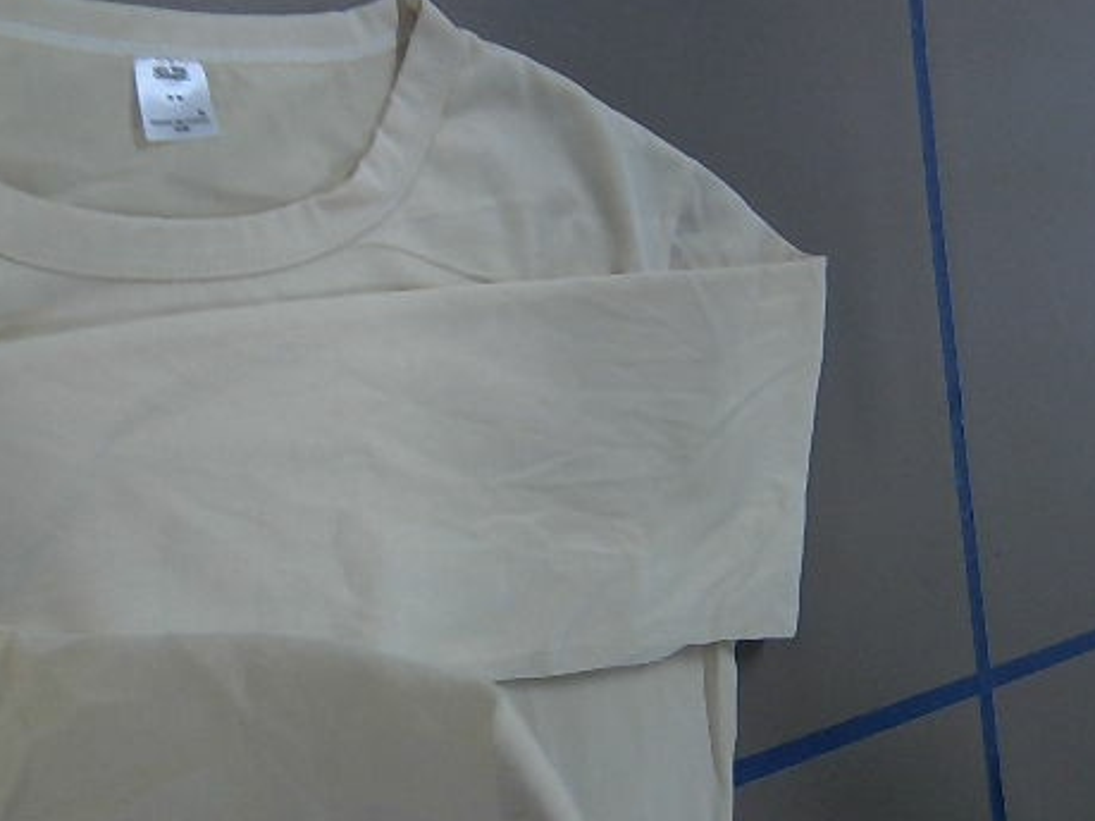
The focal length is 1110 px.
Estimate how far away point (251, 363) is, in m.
0.329
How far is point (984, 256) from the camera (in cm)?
55.1
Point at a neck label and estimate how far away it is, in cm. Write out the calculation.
Pixel: (175, 96)
Edges: (169, 58), (181, 138)
Span in the image = √((181 − 169)² + (138 − 58)²) = 81 px
Real span ≈ 2.4 cm
Depth = focal length × real span / span in the image = 1110 × 2.4 / 81 = 32.9 cm
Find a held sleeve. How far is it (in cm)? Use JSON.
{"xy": [232, 807], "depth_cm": 22.9}
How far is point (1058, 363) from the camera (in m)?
0.581
